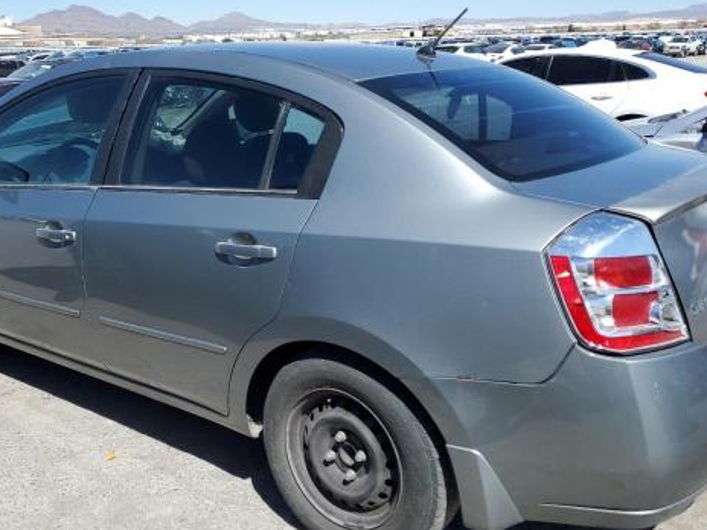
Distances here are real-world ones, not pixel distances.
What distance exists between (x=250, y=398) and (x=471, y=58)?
1823 mm

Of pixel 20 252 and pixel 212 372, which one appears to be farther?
pixel 20 252

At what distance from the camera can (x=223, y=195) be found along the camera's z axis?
3.02 metres

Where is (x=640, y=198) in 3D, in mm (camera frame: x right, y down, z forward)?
(852, -196, 2480)

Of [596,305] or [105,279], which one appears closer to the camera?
[596,305]

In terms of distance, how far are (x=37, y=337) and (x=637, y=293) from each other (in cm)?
279

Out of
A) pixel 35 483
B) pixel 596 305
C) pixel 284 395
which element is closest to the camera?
pixel 596 305

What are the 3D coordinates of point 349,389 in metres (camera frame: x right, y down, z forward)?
(-0.01, 0.40, 2.69)

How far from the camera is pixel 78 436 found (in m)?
3.88

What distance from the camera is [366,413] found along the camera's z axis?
275 centimetres

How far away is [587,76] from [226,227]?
30.9ft

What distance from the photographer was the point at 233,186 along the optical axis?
3.03m

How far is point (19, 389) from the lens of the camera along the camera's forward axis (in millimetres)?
4436

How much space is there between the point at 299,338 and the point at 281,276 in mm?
218

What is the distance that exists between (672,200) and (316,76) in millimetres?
1278

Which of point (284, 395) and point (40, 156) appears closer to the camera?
point (284, 395)

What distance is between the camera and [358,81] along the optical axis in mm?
2929

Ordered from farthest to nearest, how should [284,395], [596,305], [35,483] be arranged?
[35,483] > [284,395] > [596,305]

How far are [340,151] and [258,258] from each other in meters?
0.46

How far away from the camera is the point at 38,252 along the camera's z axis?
11.9ft

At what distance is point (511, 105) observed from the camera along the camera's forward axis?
3.25 metres

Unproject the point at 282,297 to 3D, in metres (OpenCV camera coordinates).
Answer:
(-0.24, 0.11, 2.77)

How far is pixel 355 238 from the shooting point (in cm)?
261
